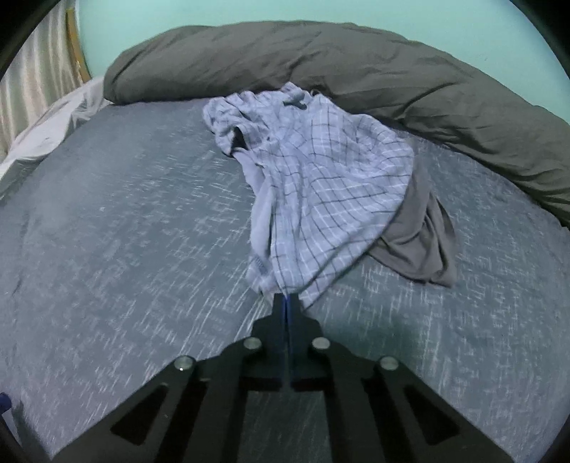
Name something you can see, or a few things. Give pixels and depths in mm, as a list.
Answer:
- grey garment [420,228]: 168 mm
- crumpled light-blue checked garment [321,178]: 179 mm
- long dark-grey duvet roll [356,71]: 255 mm
- dark-blue bedspread [125,232]: 176 mm

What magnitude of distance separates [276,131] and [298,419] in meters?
0.262

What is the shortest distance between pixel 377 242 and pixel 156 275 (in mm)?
178

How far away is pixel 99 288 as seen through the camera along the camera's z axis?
141mm

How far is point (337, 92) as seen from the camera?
27.8 centimetres

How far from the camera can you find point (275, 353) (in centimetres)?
7.9

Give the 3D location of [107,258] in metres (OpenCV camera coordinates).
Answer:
(-0.169, 0.013, 0.159)

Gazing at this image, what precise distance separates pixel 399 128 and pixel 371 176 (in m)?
0.193

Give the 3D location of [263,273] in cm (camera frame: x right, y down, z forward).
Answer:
(-1.5, 2.0, 15.1)

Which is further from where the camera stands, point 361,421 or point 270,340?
point 270,340

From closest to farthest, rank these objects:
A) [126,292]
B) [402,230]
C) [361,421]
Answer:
[361,421] → [126,292] → [402,230]

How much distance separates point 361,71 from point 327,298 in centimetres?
34.2

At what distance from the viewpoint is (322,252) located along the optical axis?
0.151 metres

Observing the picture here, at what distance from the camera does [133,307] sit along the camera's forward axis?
135 mm

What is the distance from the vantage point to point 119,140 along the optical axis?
30.5 centimetres

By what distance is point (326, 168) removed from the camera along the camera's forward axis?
0.184 meters

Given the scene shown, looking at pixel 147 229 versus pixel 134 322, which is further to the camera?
pixel 147 229

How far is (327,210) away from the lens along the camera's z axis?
166 millimetres
